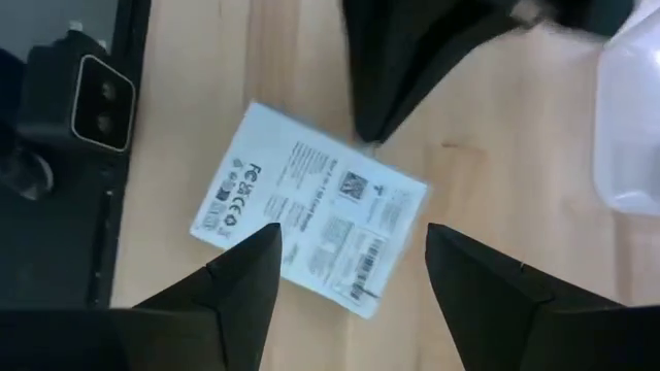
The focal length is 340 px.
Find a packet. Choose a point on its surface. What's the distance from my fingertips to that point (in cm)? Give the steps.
Where the fingertips would meet: at (360, 243), depth ~ 10.9 cm
Packet: at (308, 209), depth ~ 18.4 cm
Ahead = object depth - fingertip depth = 18.4 - 10.9 = 7.5 cm
Right of the fingertips ~ -2.1 cm
Down from the fingertips ~ -0.6 cm
Total distance = sqrt(ahead**2 + right**2 + down**2) = sqrt(7.5**2 + (-2.1)**2 + (-0.6)**2) = 7.8 cm
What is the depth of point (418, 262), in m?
0.204
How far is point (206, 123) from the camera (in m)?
0.202
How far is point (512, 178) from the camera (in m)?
0.214
